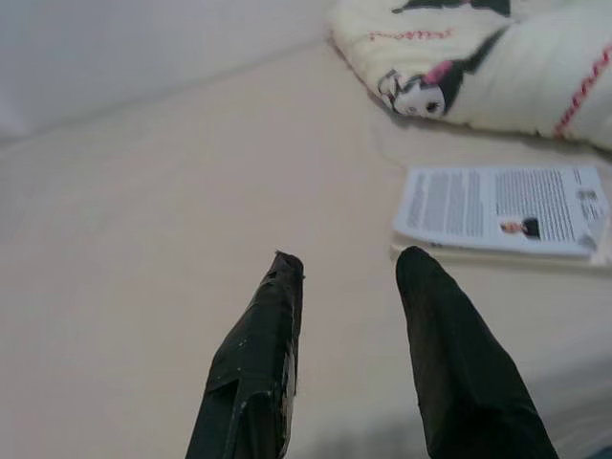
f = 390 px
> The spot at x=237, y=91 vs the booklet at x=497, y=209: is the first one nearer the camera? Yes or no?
no
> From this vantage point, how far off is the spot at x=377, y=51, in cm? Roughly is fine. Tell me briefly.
Along the camera's viewing axis, the spot at x=377, y=51 is 62 cm out.
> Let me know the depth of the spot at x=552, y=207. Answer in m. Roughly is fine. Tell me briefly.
Seen from the camera, the spot at x=552, y=207 lies at a depth of 0.36 m.
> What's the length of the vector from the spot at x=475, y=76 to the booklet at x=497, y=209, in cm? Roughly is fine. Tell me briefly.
The spot at x=475, y=76 and the booklet at x=497, y=209 sit about 17 cm from each other.
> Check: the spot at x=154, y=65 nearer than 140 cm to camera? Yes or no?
yes
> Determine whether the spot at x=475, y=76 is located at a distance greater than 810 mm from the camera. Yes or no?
no
